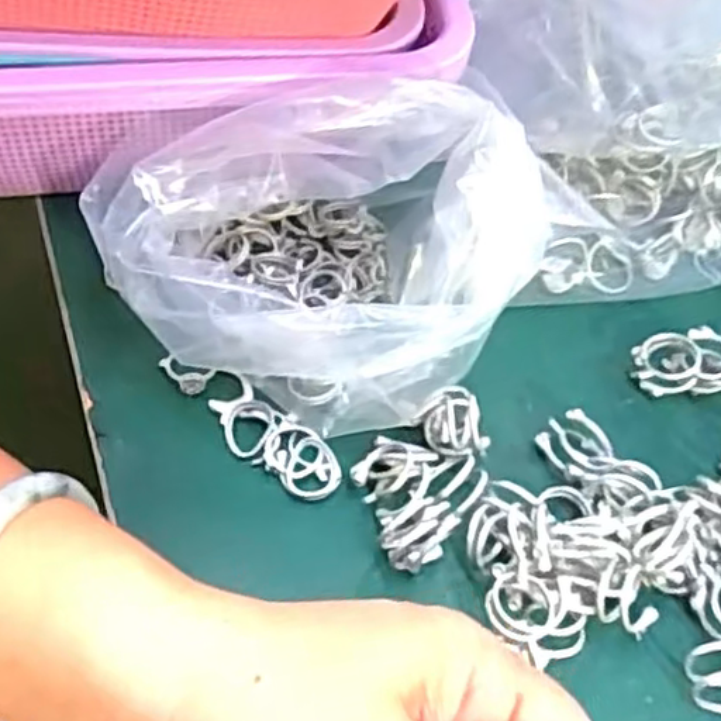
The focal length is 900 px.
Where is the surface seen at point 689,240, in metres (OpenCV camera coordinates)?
(0.153, -0.057, 0.431)

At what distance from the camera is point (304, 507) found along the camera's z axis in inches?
13.33

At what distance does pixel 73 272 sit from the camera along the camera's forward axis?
0.384 metres

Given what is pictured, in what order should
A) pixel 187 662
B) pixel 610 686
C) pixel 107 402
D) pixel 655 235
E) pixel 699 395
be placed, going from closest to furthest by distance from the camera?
1. pixel 187 662
2. pixel 610 686
3. pixel 107 402
4. pixel 699 395
5. pixel 655 235

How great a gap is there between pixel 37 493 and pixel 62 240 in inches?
7.16

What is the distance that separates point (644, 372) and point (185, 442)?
192 millimetres

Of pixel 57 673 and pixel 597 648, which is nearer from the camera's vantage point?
pixel 57 673

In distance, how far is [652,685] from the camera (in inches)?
12.60

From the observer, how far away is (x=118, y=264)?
1.047 feet

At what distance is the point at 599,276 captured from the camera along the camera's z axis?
0.416 metres

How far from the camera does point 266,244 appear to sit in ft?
1.301

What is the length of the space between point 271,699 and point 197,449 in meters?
0.157

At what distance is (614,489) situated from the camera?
33.9 centimetres

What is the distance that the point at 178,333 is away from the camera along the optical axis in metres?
0.328

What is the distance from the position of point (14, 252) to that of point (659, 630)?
1.187 metres

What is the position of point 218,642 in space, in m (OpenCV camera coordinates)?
(-0.033, 0.065, 0.209)

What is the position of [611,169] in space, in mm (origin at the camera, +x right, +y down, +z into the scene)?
(119, -91, 433)

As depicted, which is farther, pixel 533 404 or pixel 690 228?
pixel 690 228

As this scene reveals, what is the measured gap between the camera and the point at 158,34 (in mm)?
342

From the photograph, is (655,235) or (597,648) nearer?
(597,648)

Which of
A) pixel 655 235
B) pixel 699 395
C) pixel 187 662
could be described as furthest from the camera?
pixel 655 235

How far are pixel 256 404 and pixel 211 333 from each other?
0.147 ft
